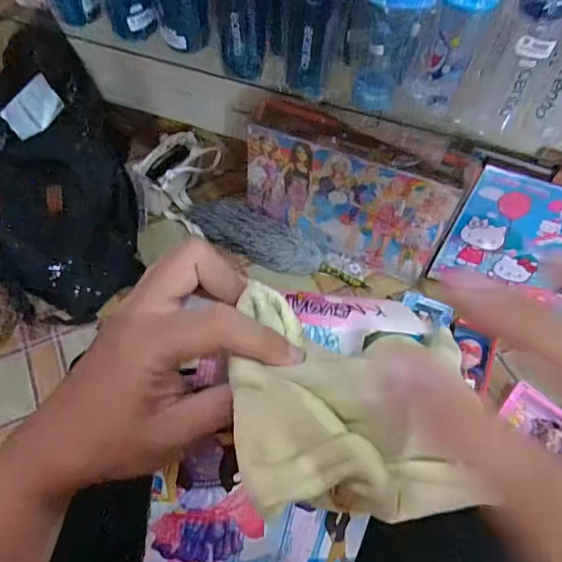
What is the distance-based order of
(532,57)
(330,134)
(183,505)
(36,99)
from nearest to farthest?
(183,505), (532,57), (330,134), (36,99)

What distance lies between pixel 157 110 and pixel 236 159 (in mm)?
240

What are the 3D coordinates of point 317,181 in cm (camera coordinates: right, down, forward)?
(8.6, -23.3, 108.2)

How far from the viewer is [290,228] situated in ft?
4.01

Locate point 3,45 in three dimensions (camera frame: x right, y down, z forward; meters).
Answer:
(-0.626, -0.532, 1.048)

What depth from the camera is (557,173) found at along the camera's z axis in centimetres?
93.8

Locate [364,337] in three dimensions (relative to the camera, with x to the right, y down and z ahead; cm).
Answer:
(4.4, 3.0, 24.5)

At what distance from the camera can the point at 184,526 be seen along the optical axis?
0.27 metres

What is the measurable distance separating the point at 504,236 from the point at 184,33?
80.2 centimetres

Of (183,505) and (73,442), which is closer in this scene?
(73,442)

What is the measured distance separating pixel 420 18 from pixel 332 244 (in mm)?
671

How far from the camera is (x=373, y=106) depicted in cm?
72.7

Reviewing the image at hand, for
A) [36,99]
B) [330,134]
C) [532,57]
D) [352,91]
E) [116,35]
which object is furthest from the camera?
[36,99]

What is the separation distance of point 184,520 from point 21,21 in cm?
118.2

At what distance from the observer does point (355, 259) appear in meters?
1.20

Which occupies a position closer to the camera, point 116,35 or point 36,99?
point 116,35

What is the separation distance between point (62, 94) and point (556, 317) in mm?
1332

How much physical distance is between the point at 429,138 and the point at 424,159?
0.05 meters

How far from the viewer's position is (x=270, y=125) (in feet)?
3.31

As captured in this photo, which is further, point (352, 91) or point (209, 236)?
point (209, 236)

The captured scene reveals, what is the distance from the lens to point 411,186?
0.99 metres

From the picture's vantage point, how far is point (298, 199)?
1.14 meters

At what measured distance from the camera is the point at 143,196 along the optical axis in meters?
1.16
